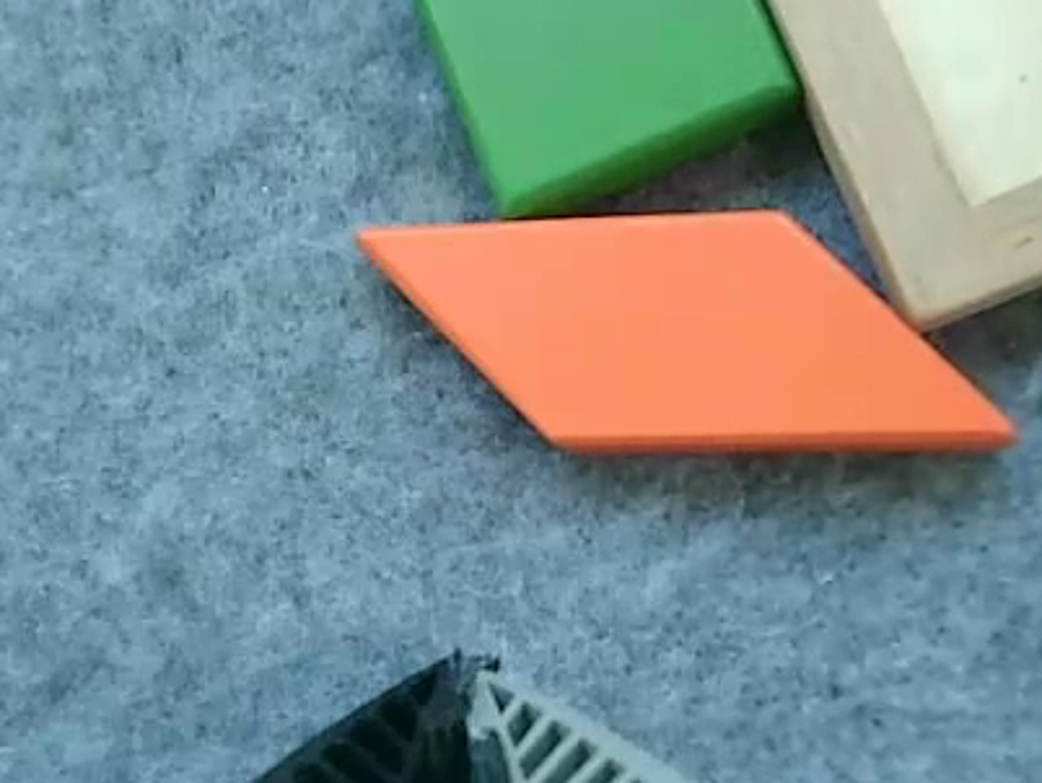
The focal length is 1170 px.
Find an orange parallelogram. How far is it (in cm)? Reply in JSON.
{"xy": [706, 330], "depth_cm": 12.4}
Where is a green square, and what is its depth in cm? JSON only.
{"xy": [602, 27], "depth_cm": 12.8}
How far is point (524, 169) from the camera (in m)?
0.129
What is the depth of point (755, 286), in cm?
12.3
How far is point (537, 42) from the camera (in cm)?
12.9
